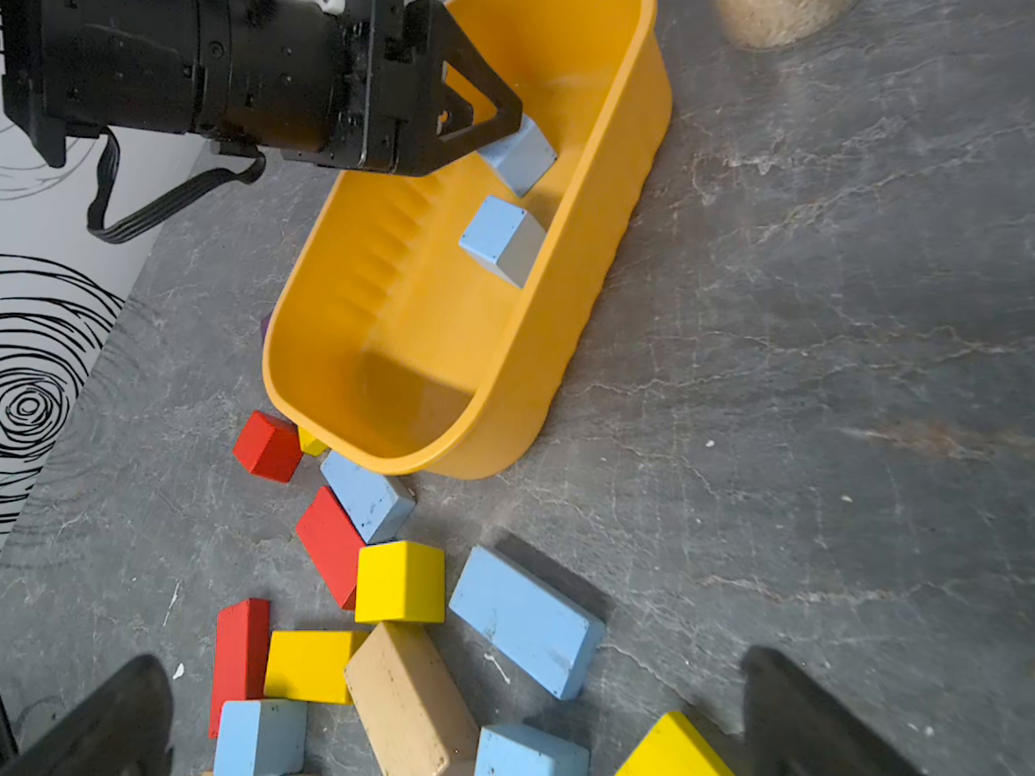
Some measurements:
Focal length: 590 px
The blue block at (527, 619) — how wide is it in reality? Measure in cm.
about 3.0 cm
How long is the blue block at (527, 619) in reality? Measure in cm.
about 6.2 cm
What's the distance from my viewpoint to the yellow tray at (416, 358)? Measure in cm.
about 33.9 cm
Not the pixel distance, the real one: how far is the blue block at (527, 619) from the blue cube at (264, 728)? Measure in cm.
about 14.3 cm
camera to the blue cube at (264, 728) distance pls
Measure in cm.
about 27.6 cm
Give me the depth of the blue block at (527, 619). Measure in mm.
about 232 mm
